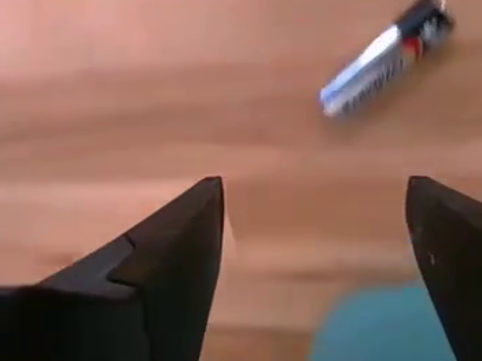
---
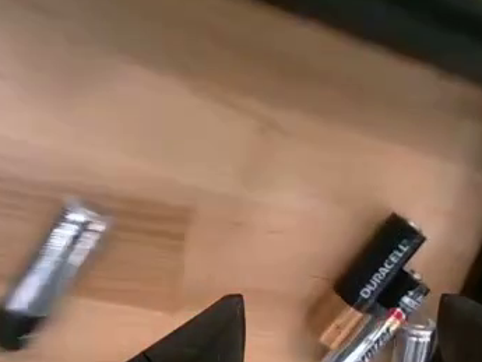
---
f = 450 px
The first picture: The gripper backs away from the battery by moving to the left.
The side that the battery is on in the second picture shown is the right.
